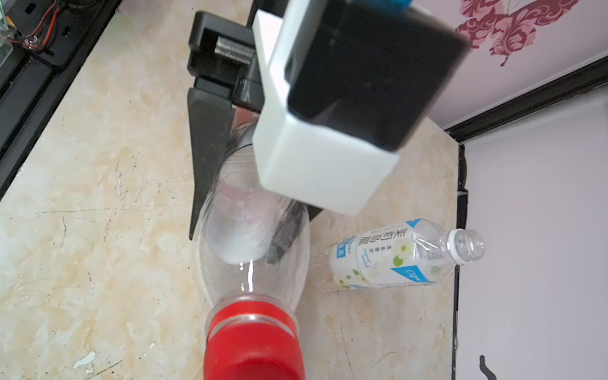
Pixel (x=453, y=146) is farther from the camera than pixel (x=37, y=264) by 21.9 in.
Pixel (x=566, y=90) is farther from the camera than the red cap @ (x=254, y=378) by 25.7 in.
Pixel (x=372, y=241) is farther from the camera than pixel (x=299, y=98) by 12.5 in.
Pixel (x=70, y=3) is farther from the camera than pixel (x=432, y=31) by 10.6 in.
